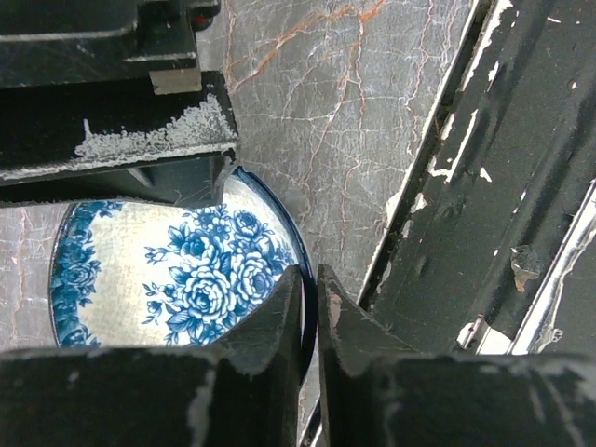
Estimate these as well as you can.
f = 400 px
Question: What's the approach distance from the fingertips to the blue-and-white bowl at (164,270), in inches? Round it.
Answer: approximately 1in

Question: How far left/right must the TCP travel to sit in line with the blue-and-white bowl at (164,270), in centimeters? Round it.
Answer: 7cm to the left

